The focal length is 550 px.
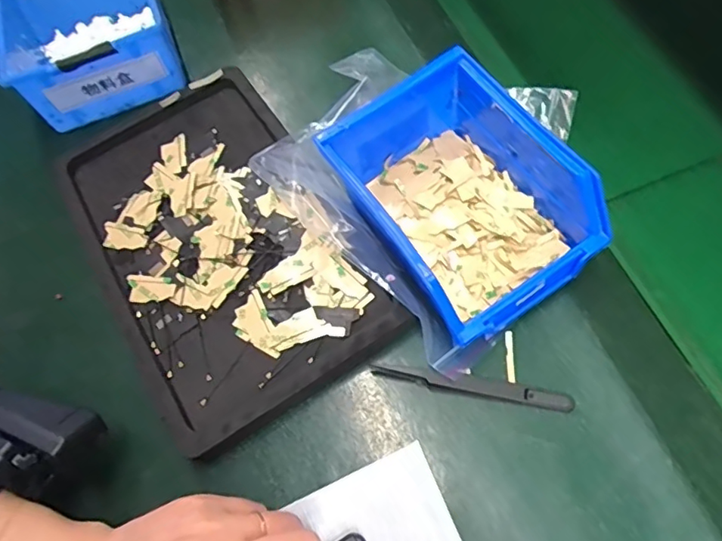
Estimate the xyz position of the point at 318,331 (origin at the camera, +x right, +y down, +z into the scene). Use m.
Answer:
(-0.026, 0.037, 0.334)

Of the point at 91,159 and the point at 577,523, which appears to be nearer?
the point at 577,523

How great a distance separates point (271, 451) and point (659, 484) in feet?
0.691

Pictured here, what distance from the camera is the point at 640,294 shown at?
33.7 cm

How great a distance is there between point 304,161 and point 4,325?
233 mm

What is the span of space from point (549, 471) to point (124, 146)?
38.1 cm

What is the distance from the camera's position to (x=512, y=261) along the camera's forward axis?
331 mm

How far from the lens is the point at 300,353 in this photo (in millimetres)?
329

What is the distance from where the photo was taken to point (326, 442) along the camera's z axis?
317 mm

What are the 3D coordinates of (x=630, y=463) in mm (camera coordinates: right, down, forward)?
(144, 103, 294)

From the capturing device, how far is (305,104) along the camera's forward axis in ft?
1.443

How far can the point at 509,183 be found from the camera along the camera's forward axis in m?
0.346

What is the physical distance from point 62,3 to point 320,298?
43.3cm

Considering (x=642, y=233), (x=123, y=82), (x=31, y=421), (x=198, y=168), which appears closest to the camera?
(x=31, y=421)

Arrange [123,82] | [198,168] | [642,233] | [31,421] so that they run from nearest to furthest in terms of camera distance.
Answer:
[31,421] → [642,233] → [198,168] → [123,82]

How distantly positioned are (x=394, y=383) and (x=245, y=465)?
98 mm

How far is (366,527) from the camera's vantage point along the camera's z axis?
11.40 inches

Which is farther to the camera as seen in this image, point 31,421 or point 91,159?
point 91,159

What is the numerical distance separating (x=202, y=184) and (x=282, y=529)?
24.3 centimetres

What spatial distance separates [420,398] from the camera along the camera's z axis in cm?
32.2

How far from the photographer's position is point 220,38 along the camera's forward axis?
1.785 ft

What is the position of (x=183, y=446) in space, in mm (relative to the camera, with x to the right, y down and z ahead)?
(-98, 97, 304)

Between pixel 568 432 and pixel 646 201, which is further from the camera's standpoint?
pixel 646 201
